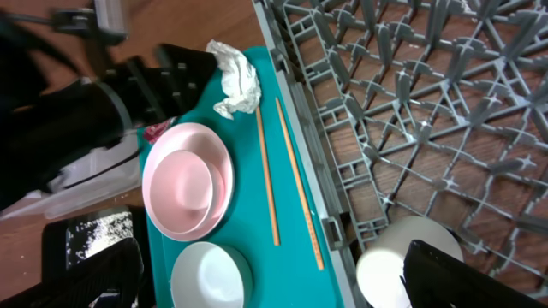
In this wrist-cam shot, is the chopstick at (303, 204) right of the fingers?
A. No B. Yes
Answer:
B
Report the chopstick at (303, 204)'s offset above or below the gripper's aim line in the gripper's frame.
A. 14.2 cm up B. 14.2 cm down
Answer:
B
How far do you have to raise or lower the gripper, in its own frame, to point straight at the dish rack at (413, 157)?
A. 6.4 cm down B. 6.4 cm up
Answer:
A
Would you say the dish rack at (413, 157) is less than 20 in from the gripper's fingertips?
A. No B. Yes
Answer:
B
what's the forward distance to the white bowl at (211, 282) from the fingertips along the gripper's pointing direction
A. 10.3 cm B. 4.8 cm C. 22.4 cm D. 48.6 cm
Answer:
C
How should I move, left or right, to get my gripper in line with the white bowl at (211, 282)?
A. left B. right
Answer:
A
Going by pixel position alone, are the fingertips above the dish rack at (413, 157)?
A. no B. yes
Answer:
A
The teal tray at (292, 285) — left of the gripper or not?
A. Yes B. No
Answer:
B
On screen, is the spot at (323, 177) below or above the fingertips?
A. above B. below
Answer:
A
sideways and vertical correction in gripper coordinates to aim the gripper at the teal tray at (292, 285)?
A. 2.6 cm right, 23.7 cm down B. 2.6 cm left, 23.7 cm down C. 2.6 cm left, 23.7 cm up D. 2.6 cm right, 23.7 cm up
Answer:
A
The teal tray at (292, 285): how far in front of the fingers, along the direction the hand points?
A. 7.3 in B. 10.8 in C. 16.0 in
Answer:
A
